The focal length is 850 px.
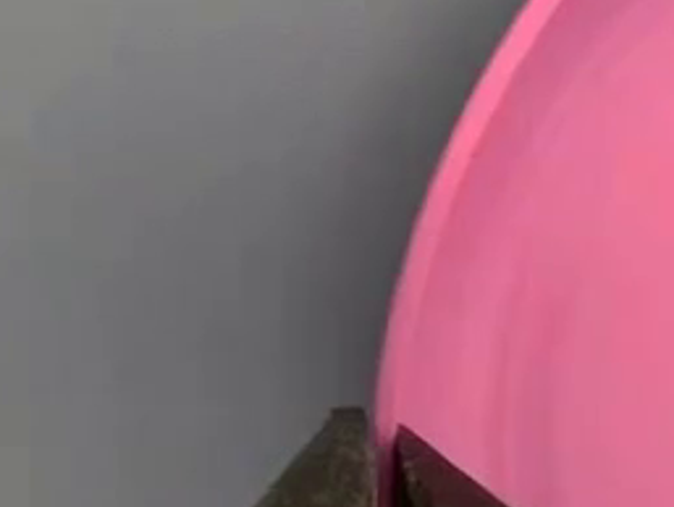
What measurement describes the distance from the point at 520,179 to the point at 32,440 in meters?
0.087

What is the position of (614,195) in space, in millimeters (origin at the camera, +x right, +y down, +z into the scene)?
(43, -9, 135)

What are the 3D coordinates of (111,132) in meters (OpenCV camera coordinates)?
(-0.033, -0.018, 0.124)

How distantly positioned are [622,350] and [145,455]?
8.0 cm

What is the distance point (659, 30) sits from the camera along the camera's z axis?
0.432ft

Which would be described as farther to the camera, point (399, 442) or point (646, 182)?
point (646, 182)

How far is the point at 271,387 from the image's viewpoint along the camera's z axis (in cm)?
13.8

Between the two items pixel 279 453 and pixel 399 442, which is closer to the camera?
pixel 399 442

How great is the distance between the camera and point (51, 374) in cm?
13.0

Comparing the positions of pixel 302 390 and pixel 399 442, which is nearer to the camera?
pixel 399 442

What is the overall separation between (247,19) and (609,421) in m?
0.086

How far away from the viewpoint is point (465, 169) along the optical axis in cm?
12.2

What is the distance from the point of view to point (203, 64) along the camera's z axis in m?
0.125

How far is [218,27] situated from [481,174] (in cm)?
4.4

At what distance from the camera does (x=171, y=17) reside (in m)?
0.123

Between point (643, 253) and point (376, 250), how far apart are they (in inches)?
1.67

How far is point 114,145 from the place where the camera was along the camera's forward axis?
4.91 inches

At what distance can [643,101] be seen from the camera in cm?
13.3

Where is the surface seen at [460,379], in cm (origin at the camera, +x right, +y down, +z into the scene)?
(1.9, 1.9, 13.1)

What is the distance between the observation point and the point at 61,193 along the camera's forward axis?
0.409ft

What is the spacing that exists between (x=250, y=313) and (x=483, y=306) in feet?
0.119
